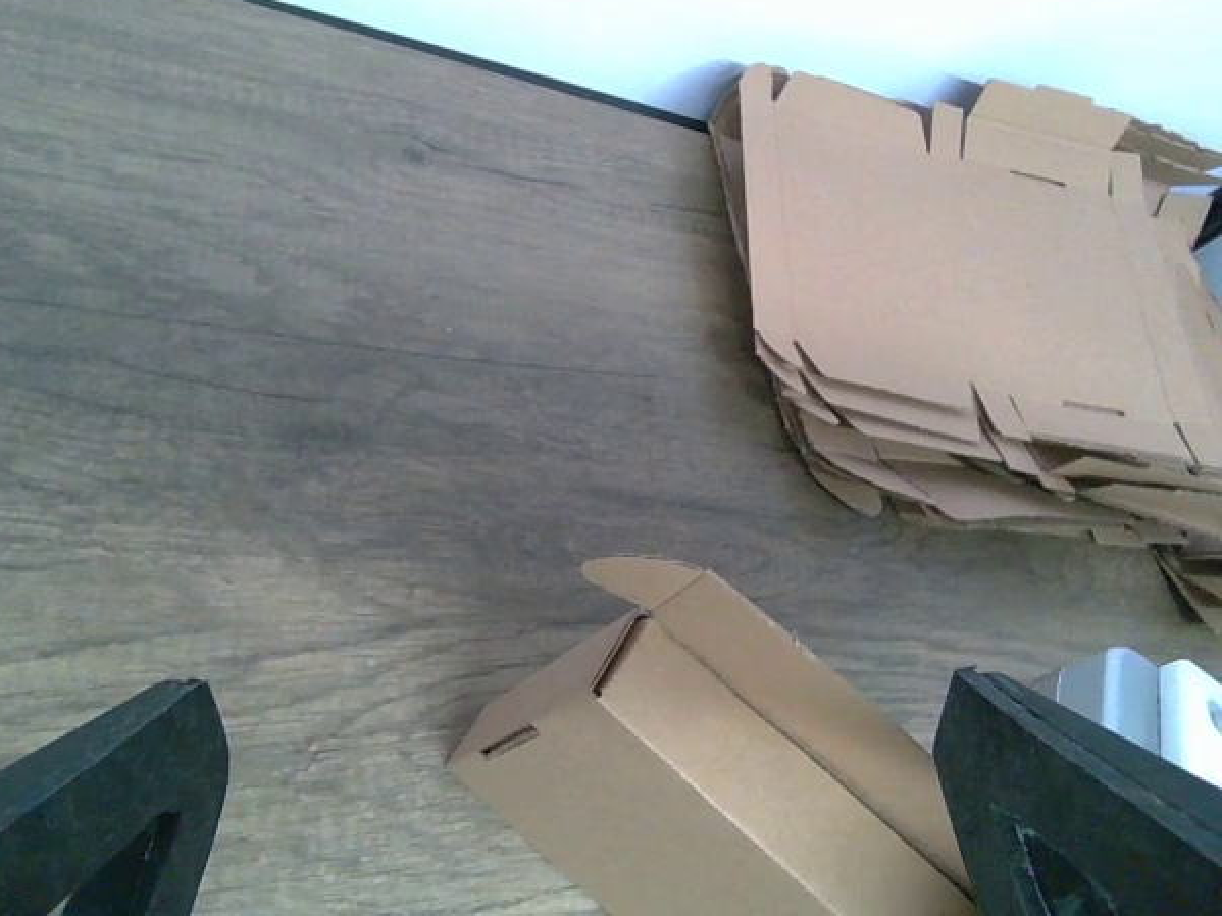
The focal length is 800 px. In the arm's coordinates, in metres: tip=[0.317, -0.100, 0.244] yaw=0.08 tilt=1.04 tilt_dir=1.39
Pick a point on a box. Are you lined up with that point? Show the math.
Box: at (688, 764)
Spot straight below the gripper: (323, 855)
Error right in the image: about 0.073 m
Error up in the image: about 0.014 m
Image right, in the arm's axes = (cos(yaw), sin(yaw)) = (cos(0.08), sin(0.08)) = (0.997, 0.080)
Image up, in the arm's axes = (-sin(yaw), cos(yaw)) = (-0.080, 0.997)
Move = error right * image right + error up * image up = 0.073 * (0.997, 0.080) + 0.014 * (-0.080, 0.997) = (0.072, 0.020) m
Goal = tip + move = (0.317, -0.100) + (0.072, 0.020) = (0.389, -0.080) m
Distance to move = sqrt(0.072^2 + 0.020^2) = 0.075 m
Lined up (within 0.02 m)? 0.075 >= 0.02, so no
